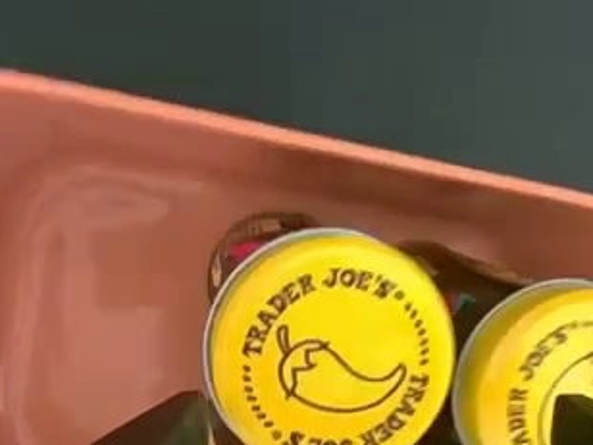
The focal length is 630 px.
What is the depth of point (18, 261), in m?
0.204
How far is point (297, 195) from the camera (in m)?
0.212
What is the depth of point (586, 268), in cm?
18.8
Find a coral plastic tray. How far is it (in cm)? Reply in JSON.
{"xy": [45, 195], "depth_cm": 20.2}
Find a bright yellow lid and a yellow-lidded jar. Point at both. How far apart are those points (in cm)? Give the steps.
Bright yellow lid: at (328, 330), depth ~ 11.9 cm
Yellow-lidded jar: at (567, 340), depth ~ 13.0 cm
Gap across the image ~ 5.0 cm
Depth gap = 13.0 - 11.9 = 1.1 cm
Distance = sqrt(gap across the image**2 + depth gap**2) = sqrt(5.0**2 + 1.1**2) = 5.1 cm
